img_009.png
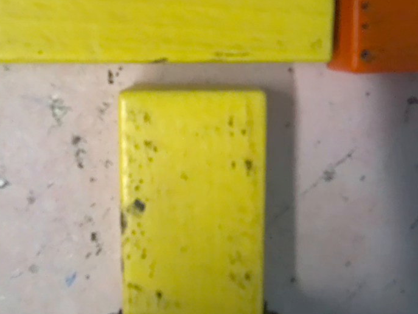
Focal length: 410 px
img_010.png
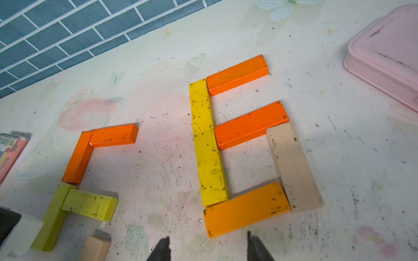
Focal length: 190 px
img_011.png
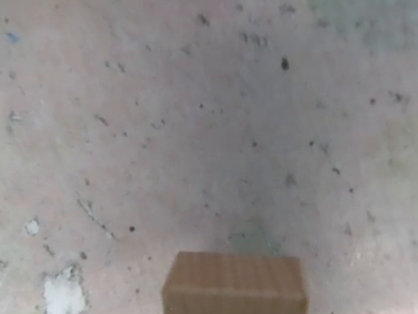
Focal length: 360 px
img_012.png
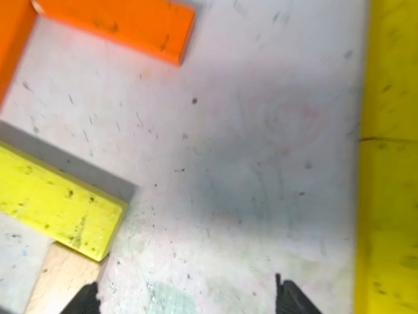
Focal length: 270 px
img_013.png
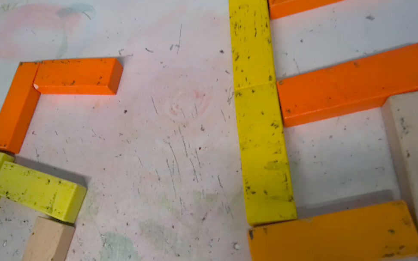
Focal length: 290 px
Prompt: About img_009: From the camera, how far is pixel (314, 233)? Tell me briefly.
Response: Close to 11.0 cm.

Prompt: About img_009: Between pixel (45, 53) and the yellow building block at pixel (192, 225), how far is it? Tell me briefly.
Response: Approximately 4.4 cm.

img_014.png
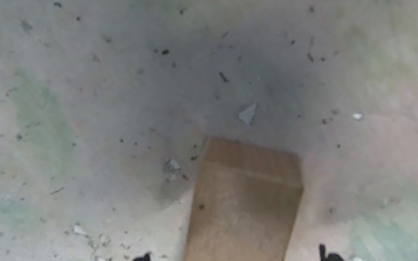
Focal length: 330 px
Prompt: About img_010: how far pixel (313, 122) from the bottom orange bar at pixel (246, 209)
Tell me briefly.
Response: That's roughly 12.6 cm.

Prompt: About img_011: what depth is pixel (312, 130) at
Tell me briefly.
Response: I'd estimate 9.7 cm.

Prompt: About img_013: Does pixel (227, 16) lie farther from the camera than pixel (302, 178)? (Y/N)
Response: Y

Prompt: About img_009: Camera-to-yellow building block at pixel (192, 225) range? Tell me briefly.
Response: It's roughly 8.6 cm from the lens.

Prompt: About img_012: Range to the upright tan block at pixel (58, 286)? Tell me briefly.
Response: I'd estimate 14.1 cm.

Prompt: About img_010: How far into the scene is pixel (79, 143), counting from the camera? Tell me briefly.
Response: 33.4 cm from the camera.

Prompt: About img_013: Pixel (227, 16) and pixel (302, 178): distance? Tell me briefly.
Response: approx 14.8 cm

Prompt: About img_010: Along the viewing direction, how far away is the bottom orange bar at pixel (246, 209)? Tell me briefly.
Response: Maybe 19.4 cm.

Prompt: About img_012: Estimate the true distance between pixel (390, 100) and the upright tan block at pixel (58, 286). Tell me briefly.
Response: It comes to 19.8 cm.

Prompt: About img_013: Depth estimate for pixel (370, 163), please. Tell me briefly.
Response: The depth is 19.4 cm.

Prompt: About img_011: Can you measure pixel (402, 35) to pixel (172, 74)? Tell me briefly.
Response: About 5.8 cm.

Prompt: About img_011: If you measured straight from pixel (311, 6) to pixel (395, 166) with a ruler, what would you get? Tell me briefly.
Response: That's roughly 4.4 cm.

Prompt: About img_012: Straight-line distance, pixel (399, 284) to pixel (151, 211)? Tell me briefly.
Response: Around 13.2 cm, point to point.

